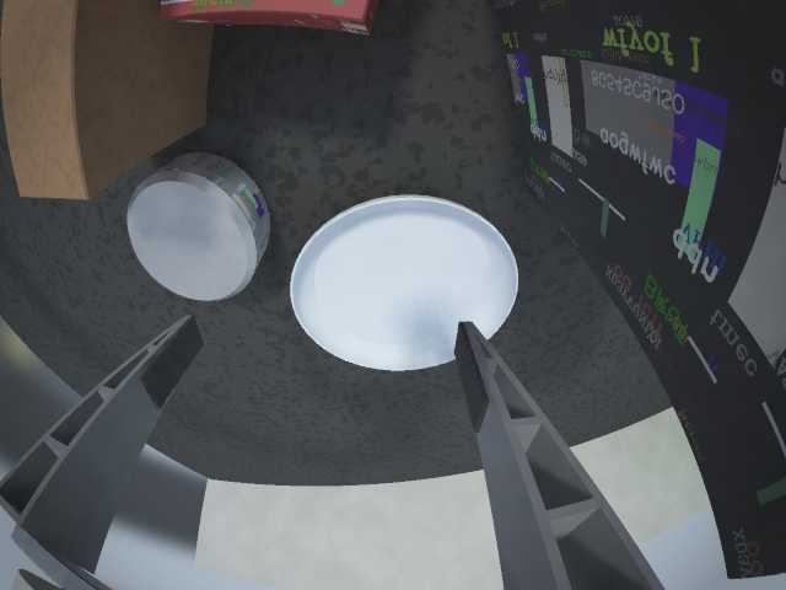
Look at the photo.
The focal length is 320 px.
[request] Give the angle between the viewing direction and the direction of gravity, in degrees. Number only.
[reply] 42
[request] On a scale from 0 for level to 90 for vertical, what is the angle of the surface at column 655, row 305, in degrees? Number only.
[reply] 90
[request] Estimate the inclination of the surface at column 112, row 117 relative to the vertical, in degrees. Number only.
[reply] 0
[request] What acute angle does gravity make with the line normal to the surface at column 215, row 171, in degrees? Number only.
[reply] 90
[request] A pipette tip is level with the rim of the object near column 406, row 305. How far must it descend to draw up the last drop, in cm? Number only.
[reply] 1.5
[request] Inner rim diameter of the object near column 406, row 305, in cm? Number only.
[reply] 14.1
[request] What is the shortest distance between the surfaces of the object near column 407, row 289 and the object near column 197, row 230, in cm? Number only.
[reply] 2.0
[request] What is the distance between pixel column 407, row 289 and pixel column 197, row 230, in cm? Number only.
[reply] 13.2
